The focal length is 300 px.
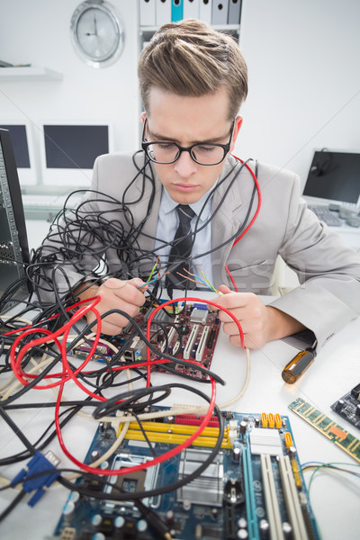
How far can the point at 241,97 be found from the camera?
0.88 metres

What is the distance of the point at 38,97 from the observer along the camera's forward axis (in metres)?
2.55

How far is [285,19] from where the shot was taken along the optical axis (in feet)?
6.87

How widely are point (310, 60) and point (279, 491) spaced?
105 inches

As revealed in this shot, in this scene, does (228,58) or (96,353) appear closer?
(96,353)

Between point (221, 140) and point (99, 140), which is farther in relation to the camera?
point (99, 140)

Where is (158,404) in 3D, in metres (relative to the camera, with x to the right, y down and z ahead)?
(-0.04, 0.25, 0.55)

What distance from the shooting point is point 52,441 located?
0.49 meters

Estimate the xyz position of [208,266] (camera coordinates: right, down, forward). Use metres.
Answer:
(0.11, -0.01, 1.19)

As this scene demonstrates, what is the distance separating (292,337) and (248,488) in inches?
16.5

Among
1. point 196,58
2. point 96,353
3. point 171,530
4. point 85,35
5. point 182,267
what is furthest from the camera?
point 85,35

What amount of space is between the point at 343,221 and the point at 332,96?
950 millimetres

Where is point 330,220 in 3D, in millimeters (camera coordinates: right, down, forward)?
(1113, -369, 2191)

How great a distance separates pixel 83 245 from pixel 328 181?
2.09m

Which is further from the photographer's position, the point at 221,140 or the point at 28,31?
the point at 28,31

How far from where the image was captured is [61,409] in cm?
55

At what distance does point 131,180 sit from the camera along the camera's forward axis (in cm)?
119

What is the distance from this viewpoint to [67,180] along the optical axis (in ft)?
7.92

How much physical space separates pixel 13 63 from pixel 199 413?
313cm

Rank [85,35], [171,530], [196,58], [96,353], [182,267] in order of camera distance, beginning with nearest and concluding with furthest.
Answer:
[171,530]
[96,353]
[196,58]
[182,267]
[85,35]

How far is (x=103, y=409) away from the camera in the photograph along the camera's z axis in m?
0.49

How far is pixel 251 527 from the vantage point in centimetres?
37

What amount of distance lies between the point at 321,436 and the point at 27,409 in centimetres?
53
